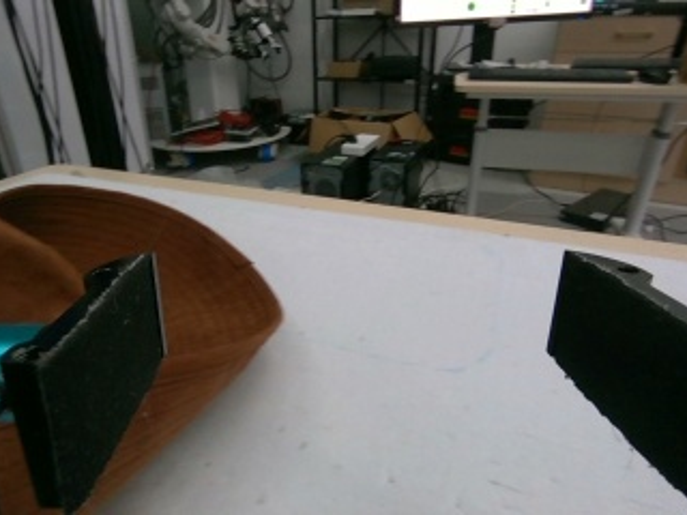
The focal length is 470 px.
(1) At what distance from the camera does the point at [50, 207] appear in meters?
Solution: 0.33 m
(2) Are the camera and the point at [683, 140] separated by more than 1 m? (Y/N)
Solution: Y
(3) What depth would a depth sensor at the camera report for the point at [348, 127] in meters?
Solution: 2.66 m
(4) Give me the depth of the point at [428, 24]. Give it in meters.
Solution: 1.65 m
